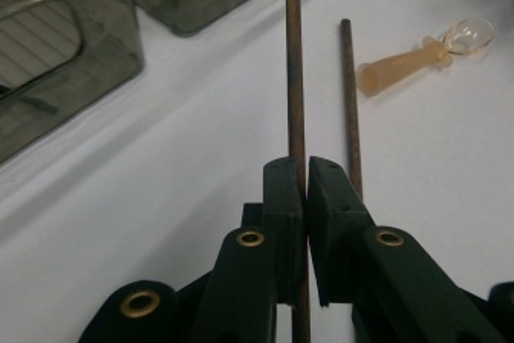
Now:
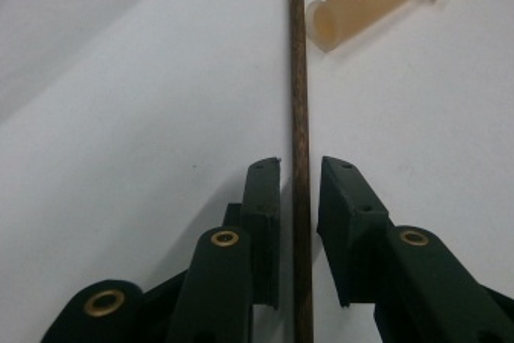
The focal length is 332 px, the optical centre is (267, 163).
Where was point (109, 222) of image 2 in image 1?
[232, 191]
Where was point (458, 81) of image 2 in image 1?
[457, 125]
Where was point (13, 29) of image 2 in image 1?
[159, 62]
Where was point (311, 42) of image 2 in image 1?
[359, 90]
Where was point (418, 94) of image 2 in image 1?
[430, 131]
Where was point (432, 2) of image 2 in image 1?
[439, 70]
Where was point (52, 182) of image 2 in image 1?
[193, 163]
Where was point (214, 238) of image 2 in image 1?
on the gripper
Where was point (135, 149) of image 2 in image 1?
[245, 147]
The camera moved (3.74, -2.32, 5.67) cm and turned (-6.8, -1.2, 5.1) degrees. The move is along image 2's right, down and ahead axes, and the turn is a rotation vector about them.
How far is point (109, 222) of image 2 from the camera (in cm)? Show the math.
Same point in image 1: (232, 191)
Lens distortion: small
Corrected for the turn = (232, 191) rotated by (6.8, 1.2, -5.1) degrees = (240, 154)
Shift in x = 240 - 109 = 131 px
Pixels from centre = 240 - 267 = -27 px
Depth = (focal length * move right - pixels from centre * move ahead) / shift = (332 * 3.74 - (-27) * 5.67) / 131 = (1241.68 - (-153.09)) / 131 = 1394.77 / 131 = 10.6 cm
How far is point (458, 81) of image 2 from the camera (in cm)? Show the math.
Same point in image 1: (457, 125)
Lens distortion: small
Corrected for the turn = (457, 125) rotated by (6.8, 1.2, -5.1) degrees = (465, 66)
Shift in y = 66 - 81 = -15 px
Pixels from centre = 66 - 163 = -97 px
Depth = (focal length * move down - pixels from centre * move ahead) / shift = (332 * (-2.32) - (-97) * 5.67) / (-15) = (-770.24 - (-549.99)) / (-15) = -220.25 / (-15) = 14.7 cm
